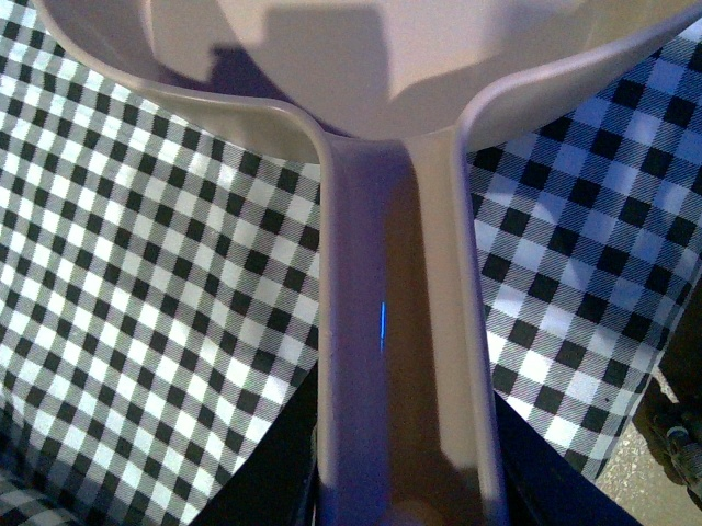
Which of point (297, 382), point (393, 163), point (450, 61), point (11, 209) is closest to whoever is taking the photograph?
point (393, 163)

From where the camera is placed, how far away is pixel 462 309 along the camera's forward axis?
7.4cm

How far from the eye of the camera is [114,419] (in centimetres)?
23.3

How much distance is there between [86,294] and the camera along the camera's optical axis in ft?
0.78

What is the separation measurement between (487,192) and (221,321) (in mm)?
137

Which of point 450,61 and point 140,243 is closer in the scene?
point 450,61

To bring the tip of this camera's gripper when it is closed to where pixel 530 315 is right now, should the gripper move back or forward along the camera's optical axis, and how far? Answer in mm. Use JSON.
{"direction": "forward", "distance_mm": 77}

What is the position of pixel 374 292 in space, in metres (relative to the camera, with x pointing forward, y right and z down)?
(0.091, 0.005, 0.005)

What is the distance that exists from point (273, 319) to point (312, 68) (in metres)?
0.11

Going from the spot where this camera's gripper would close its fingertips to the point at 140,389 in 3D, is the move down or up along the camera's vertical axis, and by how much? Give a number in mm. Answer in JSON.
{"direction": "down", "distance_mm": 42}

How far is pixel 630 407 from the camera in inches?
7.15

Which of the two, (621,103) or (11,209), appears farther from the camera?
(11,209)

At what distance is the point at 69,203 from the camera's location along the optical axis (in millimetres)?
239

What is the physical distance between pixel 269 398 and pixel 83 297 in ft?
0.39

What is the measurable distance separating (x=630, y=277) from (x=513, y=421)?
123 mm

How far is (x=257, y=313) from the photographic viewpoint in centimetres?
20.7

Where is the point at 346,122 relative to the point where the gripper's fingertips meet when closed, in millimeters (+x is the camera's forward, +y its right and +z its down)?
(59, -11, -75)

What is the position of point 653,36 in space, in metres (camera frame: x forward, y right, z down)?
(0.082, 0.057, -0.044)

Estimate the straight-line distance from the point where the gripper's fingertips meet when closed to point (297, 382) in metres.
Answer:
0.11

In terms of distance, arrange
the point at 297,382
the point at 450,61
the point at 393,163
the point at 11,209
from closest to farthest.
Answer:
the point at 393,163
the point at 450,61
the point at 297,382
the point at 11,209

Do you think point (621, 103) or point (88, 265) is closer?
point (621, 103)

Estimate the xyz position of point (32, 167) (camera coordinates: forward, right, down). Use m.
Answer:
(0.246, -0.181, -0.058)

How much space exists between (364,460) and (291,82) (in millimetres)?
141

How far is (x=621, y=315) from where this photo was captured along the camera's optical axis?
0.17 m

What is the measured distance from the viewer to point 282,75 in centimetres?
16.7

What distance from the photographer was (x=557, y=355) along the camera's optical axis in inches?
6.97

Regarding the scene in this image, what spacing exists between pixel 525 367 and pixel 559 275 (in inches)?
1.58
